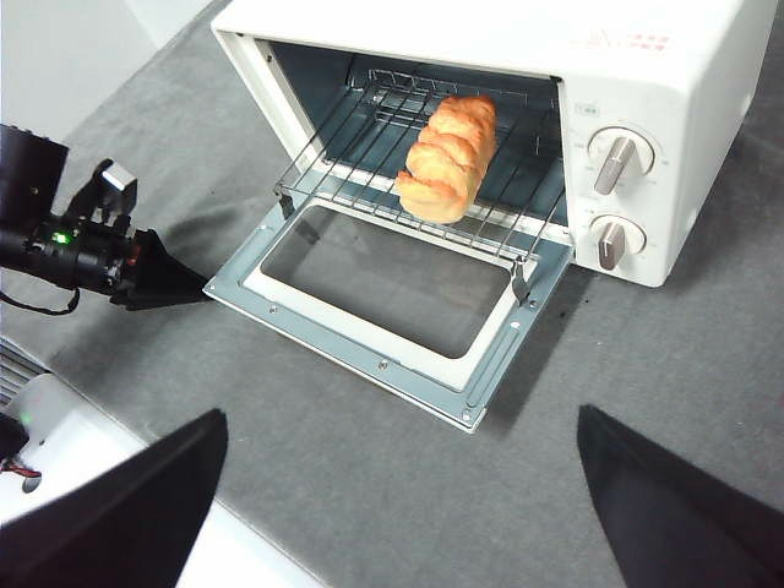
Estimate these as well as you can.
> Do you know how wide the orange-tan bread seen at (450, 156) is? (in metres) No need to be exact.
0.06 metres
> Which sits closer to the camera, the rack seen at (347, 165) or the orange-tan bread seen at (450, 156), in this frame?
the orange-tan bread
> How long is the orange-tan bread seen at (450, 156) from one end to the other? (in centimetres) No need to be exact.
11 centimetres
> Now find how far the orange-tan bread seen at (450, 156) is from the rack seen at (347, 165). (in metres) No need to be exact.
0.17 metres
